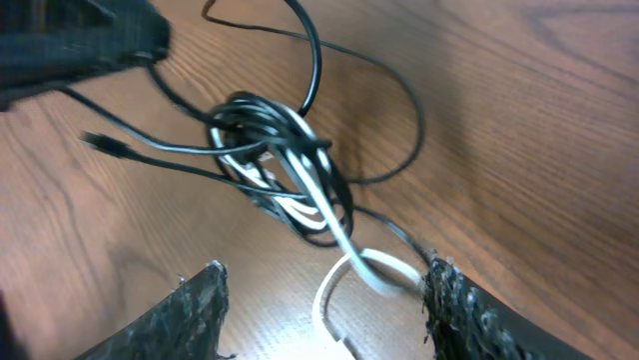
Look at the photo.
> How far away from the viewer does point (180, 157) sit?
408 millimeters
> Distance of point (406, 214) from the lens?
283 millimeters
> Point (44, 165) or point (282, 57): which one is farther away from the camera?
point (44, 165)
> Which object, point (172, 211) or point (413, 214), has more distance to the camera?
point (172, 211)
